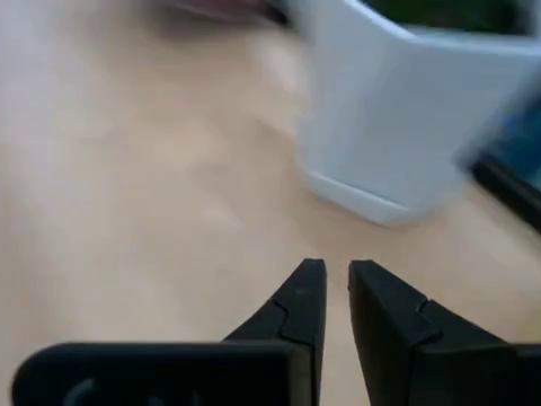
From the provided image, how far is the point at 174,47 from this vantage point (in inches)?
14.03

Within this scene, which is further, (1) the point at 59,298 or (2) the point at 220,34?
(2) the point at 220,34

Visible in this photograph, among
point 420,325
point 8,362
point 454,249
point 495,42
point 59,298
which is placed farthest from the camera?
point 454,249

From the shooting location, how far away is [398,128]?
0.186 metres

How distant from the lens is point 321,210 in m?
0.250

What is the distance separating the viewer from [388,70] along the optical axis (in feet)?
0.527

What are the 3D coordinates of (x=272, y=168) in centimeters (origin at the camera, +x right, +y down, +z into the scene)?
(0.2, -2.5, 27.0)

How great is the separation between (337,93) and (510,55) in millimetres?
79

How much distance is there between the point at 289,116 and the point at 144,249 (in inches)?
6.39

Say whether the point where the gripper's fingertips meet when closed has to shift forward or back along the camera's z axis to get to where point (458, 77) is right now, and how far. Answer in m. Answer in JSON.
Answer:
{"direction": "forward", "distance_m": 0.049}

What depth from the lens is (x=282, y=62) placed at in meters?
0.364

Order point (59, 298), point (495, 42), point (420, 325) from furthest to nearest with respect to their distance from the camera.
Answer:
1. point (59, 298)
2. point (495, 42)
3. point (420, 325)

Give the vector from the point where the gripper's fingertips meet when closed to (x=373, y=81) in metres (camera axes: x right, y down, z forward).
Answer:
(0.029, -0.077, 0.062)

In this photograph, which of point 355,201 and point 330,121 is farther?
point 355,201

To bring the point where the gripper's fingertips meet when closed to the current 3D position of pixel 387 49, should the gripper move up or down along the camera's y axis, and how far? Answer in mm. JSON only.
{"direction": "up", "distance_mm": 86}

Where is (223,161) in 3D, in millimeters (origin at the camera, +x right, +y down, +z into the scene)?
(-33, -30, 270)

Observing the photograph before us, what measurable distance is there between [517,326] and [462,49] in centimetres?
16.8

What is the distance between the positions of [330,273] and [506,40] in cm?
14.8

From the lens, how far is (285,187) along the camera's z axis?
0.260 meters

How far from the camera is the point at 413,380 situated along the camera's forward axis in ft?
0.194

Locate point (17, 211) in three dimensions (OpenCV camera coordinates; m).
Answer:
(-0.147, 0.005, 0.226)

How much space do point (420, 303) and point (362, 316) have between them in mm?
19

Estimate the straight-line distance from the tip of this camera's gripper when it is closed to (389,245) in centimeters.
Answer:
14.3

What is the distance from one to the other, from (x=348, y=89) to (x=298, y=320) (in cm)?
14.5

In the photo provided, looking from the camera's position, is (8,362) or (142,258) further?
(142,258)

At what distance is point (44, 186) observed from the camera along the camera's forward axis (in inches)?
9.41

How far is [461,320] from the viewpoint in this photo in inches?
2.50
